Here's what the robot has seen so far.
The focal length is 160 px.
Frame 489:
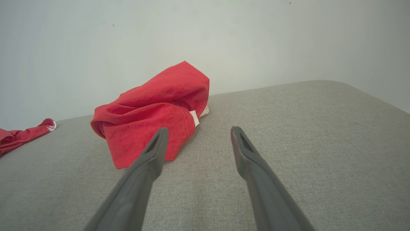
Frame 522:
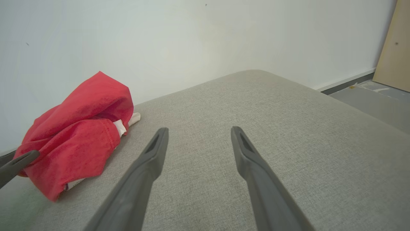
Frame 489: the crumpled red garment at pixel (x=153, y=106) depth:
23.7 cm
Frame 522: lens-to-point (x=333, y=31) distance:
65.0 cm
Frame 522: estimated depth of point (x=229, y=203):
16.8 cm
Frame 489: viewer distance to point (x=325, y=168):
18.7 cm
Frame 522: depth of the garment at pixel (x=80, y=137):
22.4 cm
